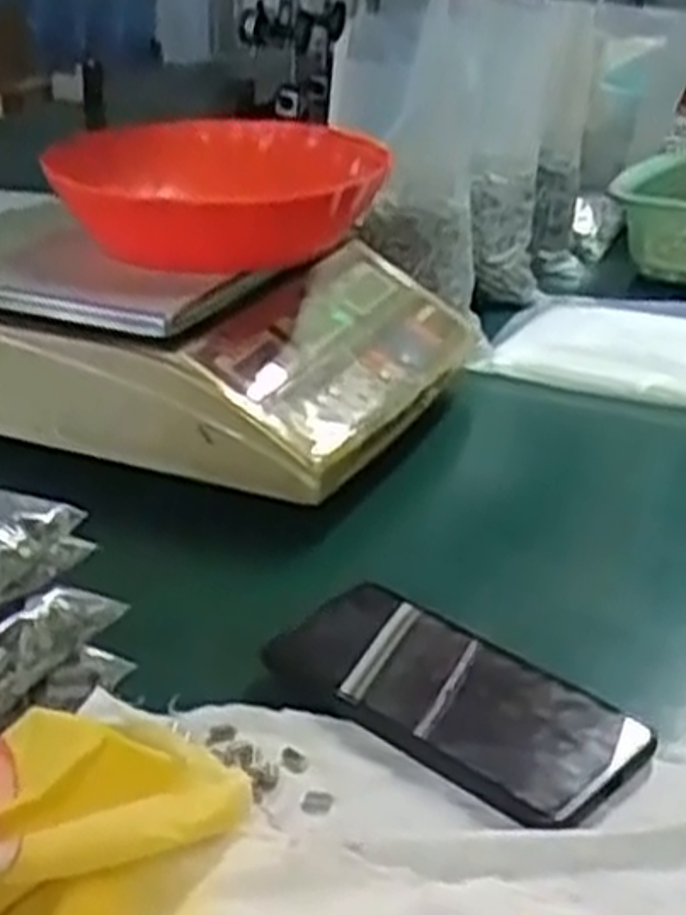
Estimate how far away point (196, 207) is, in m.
0.769
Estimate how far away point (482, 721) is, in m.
0.533
